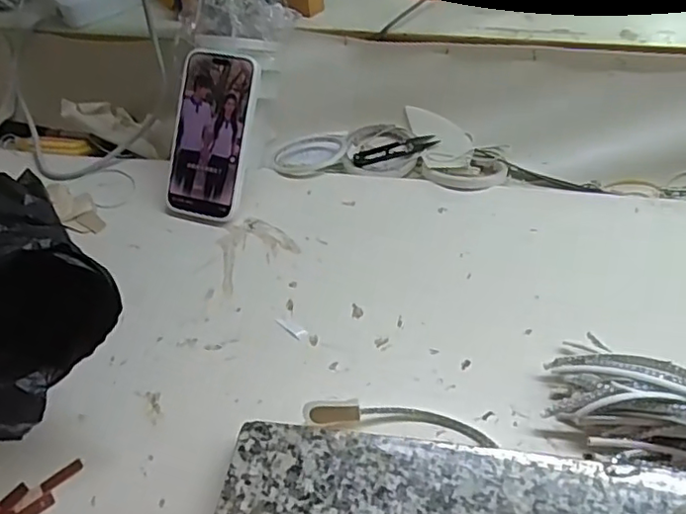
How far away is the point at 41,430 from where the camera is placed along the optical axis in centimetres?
48.0

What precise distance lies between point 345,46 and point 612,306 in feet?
1.35

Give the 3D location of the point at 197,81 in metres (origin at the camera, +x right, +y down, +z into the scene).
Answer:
(-0.149, -0.180, 0.626)

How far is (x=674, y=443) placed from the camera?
1.366 feet

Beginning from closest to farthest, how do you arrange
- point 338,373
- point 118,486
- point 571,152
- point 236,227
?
point 118,486 < point 338,373 < point 236,227 < point 571,152

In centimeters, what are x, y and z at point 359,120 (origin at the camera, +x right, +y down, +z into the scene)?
(2.1, -16.8, 74.6)

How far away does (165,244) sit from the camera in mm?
618

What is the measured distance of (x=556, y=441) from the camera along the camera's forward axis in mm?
443

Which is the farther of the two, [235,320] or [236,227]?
[236,227]

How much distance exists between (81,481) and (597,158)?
602mm

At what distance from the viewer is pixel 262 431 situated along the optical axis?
1.438 ft

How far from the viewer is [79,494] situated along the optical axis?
43.8cm

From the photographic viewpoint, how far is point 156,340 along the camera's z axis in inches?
20.87

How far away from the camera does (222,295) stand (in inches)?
22.21

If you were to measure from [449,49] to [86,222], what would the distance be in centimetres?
44.1

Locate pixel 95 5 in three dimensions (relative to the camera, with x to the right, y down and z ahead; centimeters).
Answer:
(-33.3, -33.8, 82.0)

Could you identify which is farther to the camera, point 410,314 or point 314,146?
point 314,146

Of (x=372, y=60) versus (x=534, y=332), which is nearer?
(x=534, y=332)

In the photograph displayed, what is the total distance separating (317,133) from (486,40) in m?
0.23

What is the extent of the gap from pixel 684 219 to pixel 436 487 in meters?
0.38

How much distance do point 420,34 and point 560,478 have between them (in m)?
0.50

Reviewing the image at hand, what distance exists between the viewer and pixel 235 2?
24.59 inches

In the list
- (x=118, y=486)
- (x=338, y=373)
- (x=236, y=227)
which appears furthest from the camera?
(x=236, y=227)
